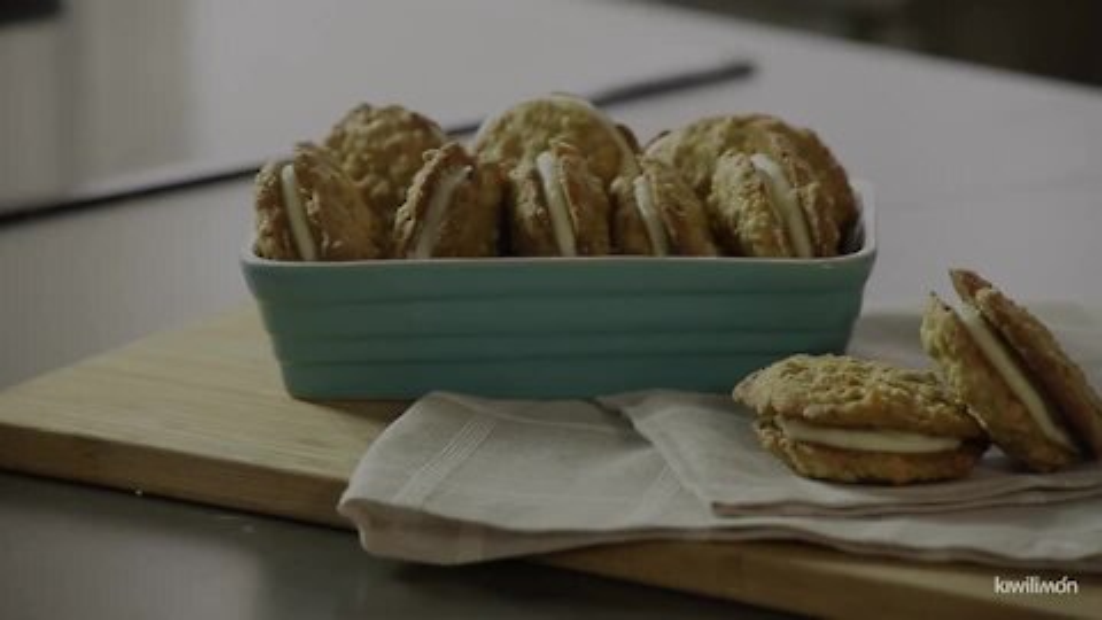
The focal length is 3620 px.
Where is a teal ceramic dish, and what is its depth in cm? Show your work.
Pixel: (549, 320)
Opposite edges: (269, 334), (857, 306)
Size in the image = sqrt((857 - 269)^2 + (334 - 306)^2) = 589 px
True size ≈ 20.5 cm
Distance from the camera = focal length * true size / size in the image = 3620 * 20.5 / 589 = 126.0 cm
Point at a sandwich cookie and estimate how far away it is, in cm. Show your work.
Pixel: (862, 421)
Opposite edges: (735, 396), (986, 446)
Size in the image = sqrt((986 - 735)^2 + (446 - 396)^2) = 256 px
True size ≈ 8.2 cm
Distance from the camera = focal length * true size / size in the image = 3620 * 8.2 / 256 = 116.0 cm
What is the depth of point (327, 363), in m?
1.27
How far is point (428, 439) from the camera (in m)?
1.20
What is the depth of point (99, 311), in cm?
143.9
